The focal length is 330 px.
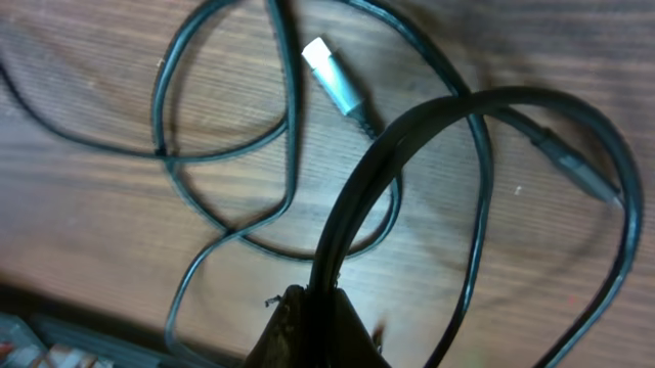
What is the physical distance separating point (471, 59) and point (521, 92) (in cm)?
1.9

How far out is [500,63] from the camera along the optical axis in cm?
11.0

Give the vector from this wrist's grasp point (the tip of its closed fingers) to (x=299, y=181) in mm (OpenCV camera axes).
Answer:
(-12, -35, 66)

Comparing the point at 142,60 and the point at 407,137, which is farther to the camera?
the point at 142,60

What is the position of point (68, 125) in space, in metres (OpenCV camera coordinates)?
(-0.139, -0.031, 0.178)

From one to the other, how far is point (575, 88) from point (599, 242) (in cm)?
7.2

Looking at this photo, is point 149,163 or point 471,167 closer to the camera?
point 471,167

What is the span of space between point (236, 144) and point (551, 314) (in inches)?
7.11

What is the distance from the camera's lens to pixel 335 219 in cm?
8.4

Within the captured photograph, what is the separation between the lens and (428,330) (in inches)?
7.97

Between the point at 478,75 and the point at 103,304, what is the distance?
13.58 inches

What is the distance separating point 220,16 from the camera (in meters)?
0.124

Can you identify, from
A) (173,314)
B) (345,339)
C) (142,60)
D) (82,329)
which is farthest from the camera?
(82,329)

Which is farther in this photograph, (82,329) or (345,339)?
(82,329)

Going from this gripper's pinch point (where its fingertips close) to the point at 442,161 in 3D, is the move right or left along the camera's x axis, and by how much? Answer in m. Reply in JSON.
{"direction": "right", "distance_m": 0.048}

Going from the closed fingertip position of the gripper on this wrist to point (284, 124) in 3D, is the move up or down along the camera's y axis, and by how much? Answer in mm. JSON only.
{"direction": "up", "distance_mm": 60}

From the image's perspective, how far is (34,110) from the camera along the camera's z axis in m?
0.178

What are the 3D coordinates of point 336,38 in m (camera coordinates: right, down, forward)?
(0.004, -0.052, 0.118)

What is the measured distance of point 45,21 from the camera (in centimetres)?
14.4

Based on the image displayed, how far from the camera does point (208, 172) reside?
17.2 cm

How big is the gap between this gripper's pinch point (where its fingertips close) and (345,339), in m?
0.033

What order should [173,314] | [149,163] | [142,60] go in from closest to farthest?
[142,60]
[149,163]
[173,314]

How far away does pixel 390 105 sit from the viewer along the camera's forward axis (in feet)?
0.419

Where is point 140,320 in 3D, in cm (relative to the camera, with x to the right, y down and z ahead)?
(-16.7, 12.5, 29.8)

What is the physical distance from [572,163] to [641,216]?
38 millimetres

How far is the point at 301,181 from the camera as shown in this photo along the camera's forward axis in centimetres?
16.0

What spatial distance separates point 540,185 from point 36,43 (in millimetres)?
229
